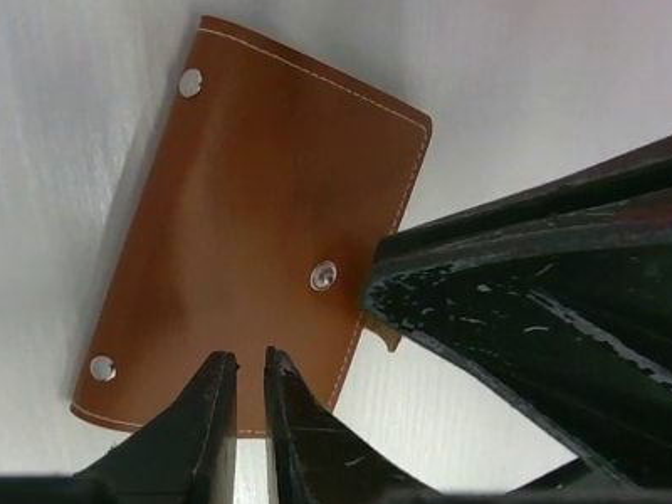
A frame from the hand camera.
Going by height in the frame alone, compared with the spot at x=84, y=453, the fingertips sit higher.
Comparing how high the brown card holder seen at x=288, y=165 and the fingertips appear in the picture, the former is higher.
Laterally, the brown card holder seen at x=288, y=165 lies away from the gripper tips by 9 mm to the right.
